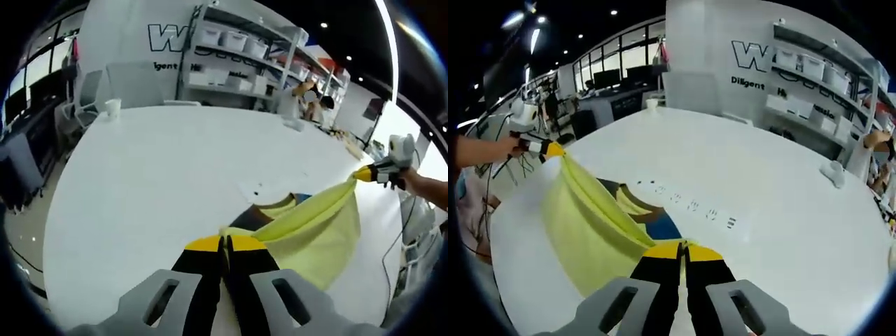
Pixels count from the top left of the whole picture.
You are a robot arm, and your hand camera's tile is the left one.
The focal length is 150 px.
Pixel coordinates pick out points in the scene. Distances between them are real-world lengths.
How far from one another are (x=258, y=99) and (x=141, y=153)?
8.806ft

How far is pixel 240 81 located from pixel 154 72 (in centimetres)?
141.3

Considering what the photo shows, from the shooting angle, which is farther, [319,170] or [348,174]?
[348,174]

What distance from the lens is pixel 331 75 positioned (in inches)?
90.43

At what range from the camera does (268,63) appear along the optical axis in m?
1.693

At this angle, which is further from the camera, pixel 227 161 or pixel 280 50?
pixel 280 50

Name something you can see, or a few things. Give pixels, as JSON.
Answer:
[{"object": "yellow garment", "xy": [319, 224]}]

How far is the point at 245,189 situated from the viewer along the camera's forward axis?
1.059 ft

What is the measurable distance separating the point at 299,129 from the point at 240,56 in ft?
5.824

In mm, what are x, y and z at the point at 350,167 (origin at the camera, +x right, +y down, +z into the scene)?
(710, -4, 634)

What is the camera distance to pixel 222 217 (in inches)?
10.02

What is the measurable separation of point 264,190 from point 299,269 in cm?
19.9

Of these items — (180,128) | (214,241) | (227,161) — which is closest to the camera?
(214,241)

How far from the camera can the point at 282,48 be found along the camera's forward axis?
82.34 inches

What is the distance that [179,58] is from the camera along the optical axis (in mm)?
1689

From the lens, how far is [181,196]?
26.9cm

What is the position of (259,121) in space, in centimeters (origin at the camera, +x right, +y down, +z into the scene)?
(17.5, -25.1, 75.6)

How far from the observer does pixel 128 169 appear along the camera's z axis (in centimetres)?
28.3
